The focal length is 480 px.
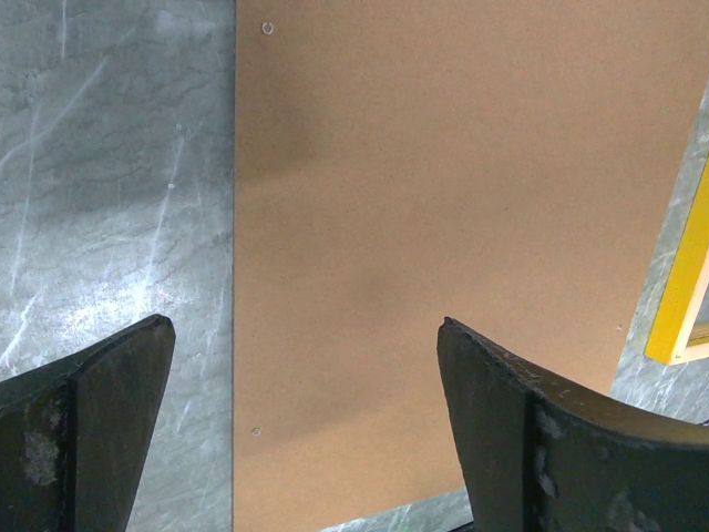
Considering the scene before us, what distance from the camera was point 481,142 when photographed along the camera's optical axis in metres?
0.26

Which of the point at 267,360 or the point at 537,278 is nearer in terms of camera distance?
the point at 267,360

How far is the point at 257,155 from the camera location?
214 mm

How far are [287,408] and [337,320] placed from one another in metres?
0.06

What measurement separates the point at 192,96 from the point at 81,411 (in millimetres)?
145

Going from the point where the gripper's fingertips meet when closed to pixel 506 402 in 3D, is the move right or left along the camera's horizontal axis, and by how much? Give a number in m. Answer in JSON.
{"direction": "right", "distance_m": 0.046}

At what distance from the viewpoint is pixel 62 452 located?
8.4 cm

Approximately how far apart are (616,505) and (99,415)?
0.09 m

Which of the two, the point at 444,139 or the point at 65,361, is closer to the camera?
the point at 65,361

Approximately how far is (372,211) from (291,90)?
0.236ft

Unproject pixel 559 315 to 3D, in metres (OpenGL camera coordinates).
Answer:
(0.141, -0.034, -0.339)

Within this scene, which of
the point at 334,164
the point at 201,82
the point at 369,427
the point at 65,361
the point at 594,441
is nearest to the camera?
the point at 594,441

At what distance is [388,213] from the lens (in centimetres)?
25.2

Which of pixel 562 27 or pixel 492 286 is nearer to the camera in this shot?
pixel 562 27

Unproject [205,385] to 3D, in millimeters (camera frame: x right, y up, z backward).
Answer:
(-77, -62, -243)

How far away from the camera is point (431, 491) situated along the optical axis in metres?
0.35

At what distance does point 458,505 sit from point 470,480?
0.29 metres

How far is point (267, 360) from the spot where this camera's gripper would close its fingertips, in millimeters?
111

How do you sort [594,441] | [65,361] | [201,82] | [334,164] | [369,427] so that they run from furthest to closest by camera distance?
1. [369,427]
2. [334,164]
3. [201,82]
4. [65,361]
5. [594,441]

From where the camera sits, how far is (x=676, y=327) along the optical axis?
386 millimetres

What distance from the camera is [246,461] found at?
268 mm

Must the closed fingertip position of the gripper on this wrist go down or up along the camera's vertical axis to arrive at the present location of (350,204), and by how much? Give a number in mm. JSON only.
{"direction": "up", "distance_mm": 49}

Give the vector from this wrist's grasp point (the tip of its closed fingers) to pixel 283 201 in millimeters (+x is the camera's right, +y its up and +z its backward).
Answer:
(-18, 49, -78)

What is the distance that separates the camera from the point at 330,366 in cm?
27.0

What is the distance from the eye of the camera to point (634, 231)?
0.34 meters

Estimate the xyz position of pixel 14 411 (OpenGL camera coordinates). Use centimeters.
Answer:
(-5.5, -2.4, -7.3)

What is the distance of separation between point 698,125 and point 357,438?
0.31 m
